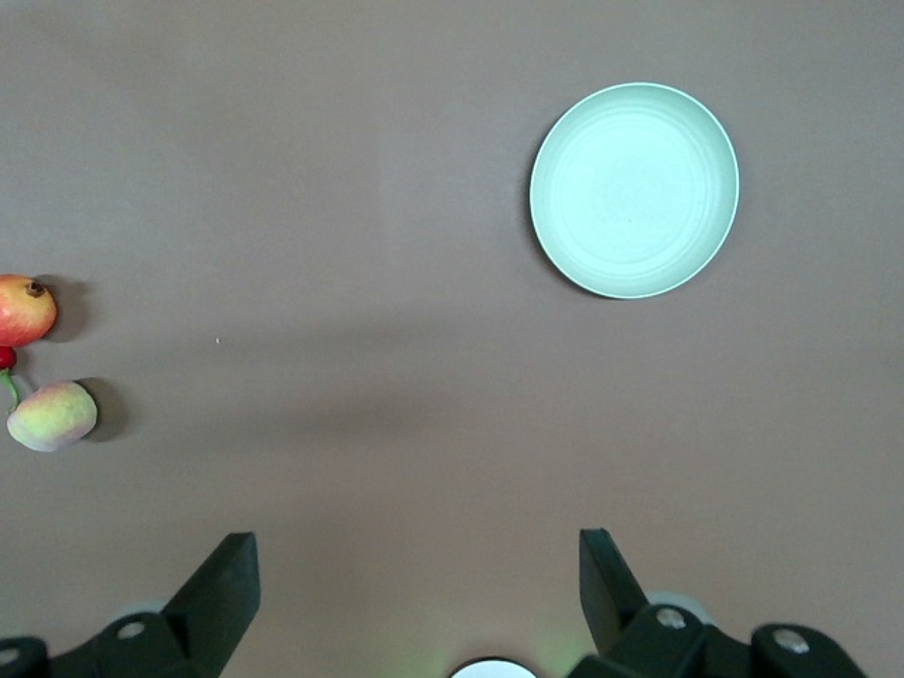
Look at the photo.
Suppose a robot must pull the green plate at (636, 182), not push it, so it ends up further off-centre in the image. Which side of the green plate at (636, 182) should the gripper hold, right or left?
right
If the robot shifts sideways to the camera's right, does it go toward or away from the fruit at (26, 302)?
away from
